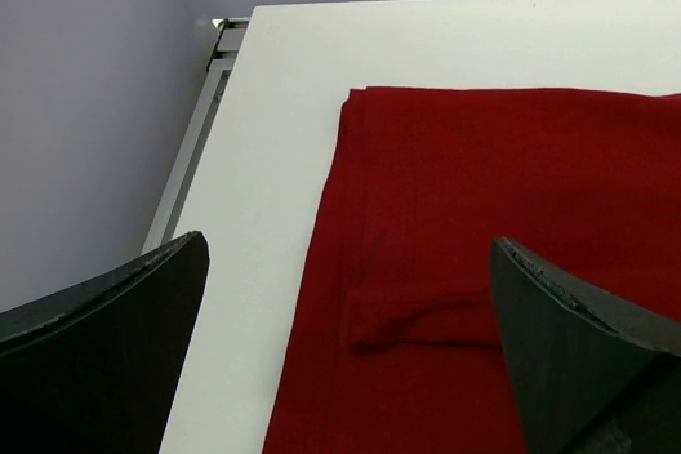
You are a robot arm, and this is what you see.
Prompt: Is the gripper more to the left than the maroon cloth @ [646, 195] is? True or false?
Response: true

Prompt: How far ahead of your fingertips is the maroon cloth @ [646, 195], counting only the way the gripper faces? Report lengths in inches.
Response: roughly 2.5 inches

